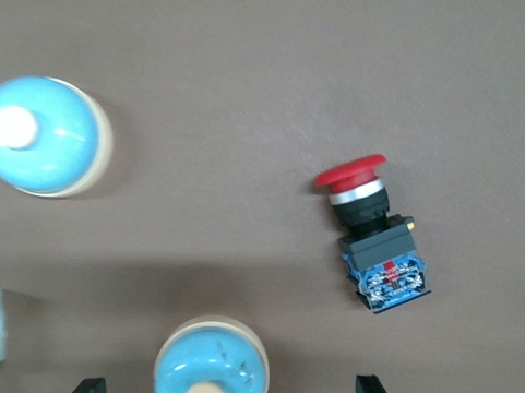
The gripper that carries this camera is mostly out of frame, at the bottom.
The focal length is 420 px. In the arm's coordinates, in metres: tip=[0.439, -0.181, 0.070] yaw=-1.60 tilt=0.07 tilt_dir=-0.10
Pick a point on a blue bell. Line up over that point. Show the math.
Blue bell: pixel (210, 378)
Spot straight below the gripper: (236, 341)
Offset right in the picture ≈ -0.014 m
Offset up in the picture ≈ -0.015 m
Picture right, in the arm's axes = (cos(yaw), sin(yaw)) = (cos(-1.60), sin(-1.60)) = (-0.029, -1.000)
Picture up, in the arm's axes = (-sin(yaw), cos(yaw)) = (1.000, -0.029)
Move = offset right · picture right + offset up · picture up = -0.014 · (-0.029, -1.000) + (-0.015) · (1.000, -0.029) = (-0.015, 0.014) m
Goal = tip + move = (0.439, -0.181) + (-0.015, 0.014) = (0.424, -0.167) m
Length of the move = √((-0.015)² + 0.014²) = 0.021 m
Lined up before the move (within 0.02 m)? 0.021 ≥ 0.02, so no
